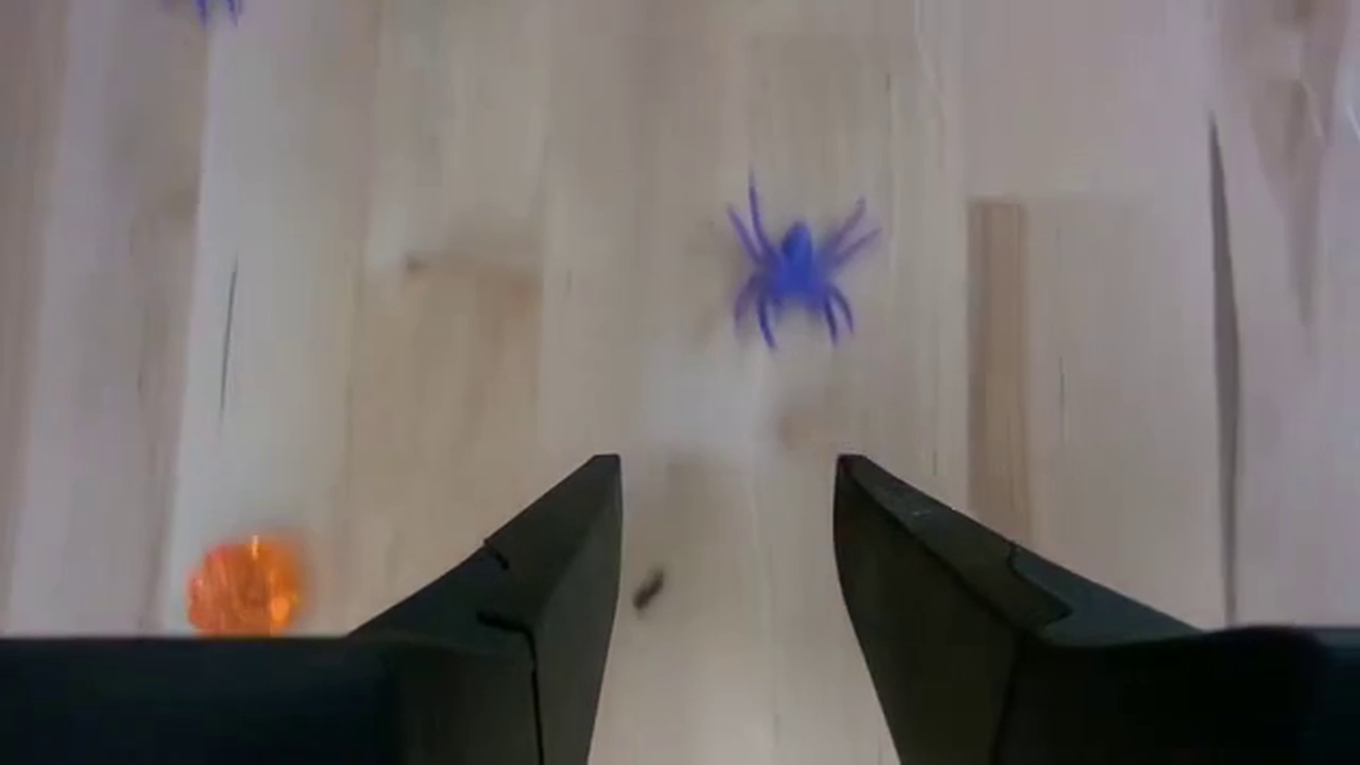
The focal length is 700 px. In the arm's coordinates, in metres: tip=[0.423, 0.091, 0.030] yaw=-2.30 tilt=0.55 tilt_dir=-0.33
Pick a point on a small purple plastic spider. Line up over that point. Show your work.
Small purple plastic spider: at (795, 268)
Spot straight below the gripper: (762, 495)
Gap right in the image ≈ 0.008 m
Gap up in the image ≈ 0.046 m
Image right, in the arm's axes = (cos(yaw), sin(yaw)) = (cos(-2.30), sin(-2.30)) = (-0.666, -0.746)
Image up, in the arm's axes = (-sin(yaw), cos(yaw)) = (0.746, -0.666)
Move = gap right × image right + gap up × image up = 0.008 × (-0.666, -0.746) + 0.046 × (0.746, -0.666) = (0.029, -0.037) m
Target = tip + move = (0.423, 0.091) + (0.029, -0.037) = (0.452, 0.054) m
Distance to move = √(0.029² + (-0.037)²) = 0.047 m
Lined up already (within 0.02 m)? 0.047 ≥ 0.02, so no
